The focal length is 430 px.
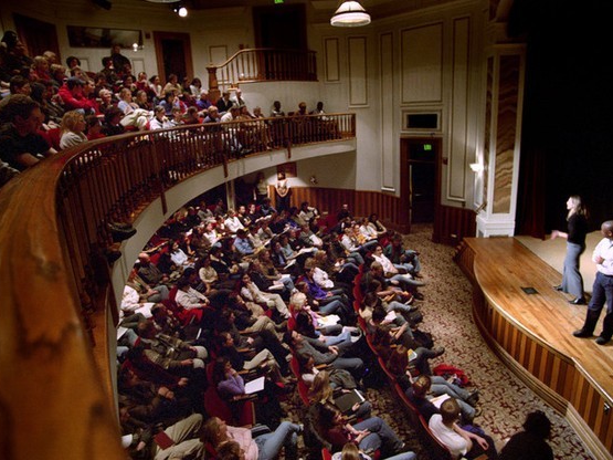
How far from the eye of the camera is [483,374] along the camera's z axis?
5624 mm

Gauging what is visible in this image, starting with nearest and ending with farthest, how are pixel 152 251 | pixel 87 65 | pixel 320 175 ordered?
pixel 152 251 → pixel 87 65 → pixel 320 175

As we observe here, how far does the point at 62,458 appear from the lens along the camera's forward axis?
309 millimetres

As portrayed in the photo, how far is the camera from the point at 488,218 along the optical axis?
880cm

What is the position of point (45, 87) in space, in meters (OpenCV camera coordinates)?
(-3.39, -1.84, 5.67)

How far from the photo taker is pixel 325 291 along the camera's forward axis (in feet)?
24.4

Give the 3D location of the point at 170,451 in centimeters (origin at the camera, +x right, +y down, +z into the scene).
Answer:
(-110, 180, 353)

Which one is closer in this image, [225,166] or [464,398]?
[464,398]

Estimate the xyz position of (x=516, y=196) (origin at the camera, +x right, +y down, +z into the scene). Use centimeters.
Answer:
(420, -67, 863)

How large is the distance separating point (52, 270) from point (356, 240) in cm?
930

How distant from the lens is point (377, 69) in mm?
12240

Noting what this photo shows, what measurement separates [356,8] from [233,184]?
8.01 metres

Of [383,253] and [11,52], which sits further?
[383,253]

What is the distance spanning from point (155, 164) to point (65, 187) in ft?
9.44

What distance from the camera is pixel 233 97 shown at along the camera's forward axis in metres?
10.8

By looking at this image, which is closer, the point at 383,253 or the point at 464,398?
the point at 464,398

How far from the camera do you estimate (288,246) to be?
9176mm

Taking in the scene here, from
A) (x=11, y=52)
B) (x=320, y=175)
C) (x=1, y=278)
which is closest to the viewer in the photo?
(x=1, y=278)

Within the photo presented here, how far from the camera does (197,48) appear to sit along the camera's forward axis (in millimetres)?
13704

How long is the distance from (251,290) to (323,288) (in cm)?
141

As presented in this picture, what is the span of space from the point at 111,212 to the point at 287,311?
3853 millimetres

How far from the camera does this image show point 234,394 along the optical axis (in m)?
4.33

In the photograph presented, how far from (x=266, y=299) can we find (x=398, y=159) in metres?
6.91
